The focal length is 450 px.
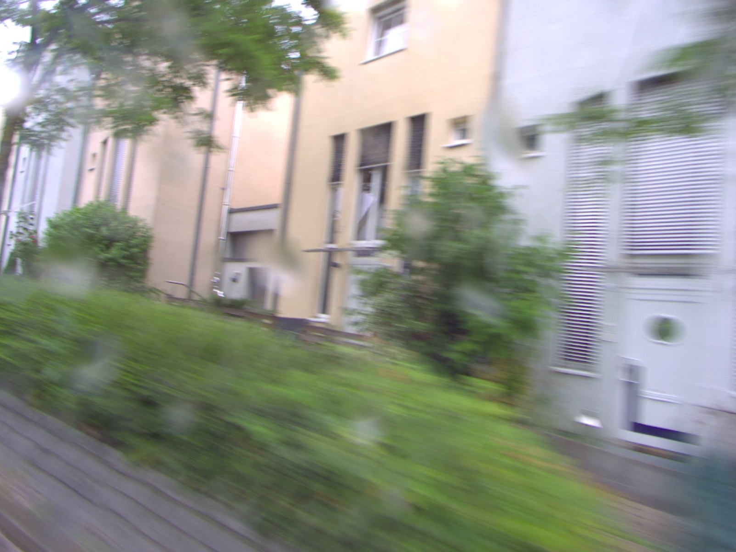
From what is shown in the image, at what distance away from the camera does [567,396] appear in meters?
6.46

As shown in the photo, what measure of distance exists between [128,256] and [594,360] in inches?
379

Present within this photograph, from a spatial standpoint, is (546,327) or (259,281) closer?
(546,327)

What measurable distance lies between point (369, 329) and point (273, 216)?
6.09 meters

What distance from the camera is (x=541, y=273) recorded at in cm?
620

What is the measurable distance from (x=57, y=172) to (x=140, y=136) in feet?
39.5

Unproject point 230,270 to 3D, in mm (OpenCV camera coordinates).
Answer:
(-3765, -140, 12430)

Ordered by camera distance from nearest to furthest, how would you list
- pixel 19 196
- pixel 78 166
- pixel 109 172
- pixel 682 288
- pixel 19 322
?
pixel 19 322 → pixel 682 288 → pixel 109 172 → pixel 78 166 → pixel 19 196

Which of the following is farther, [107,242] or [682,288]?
[107,242]

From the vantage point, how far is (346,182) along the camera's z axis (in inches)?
390

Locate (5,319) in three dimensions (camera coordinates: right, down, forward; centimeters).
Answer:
(-261, 30, 327)

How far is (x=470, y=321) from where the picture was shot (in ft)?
19.5

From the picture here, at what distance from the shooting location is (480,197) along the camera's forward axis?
652 cm

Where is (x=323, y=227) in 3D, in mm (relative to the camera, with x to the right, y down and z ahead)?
(-999, -1054, 10322)

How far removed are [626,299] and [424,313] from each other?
2.84 meters

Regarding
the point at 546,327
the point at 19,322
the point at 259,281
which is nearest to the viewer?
the point at 19,322

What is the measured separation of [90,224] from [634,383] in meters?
10.7

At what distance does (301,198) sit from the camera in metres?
10.8

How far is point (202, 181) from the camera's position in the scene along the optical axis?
12.4m

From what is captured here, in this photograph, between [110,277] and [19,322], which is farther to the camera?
[110,277]

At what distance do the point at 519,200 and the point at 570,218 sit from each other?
0.83 meters

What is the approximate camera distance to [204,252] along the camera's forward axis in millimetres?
12452

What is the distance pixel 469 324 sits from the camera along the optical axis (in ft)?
19.3
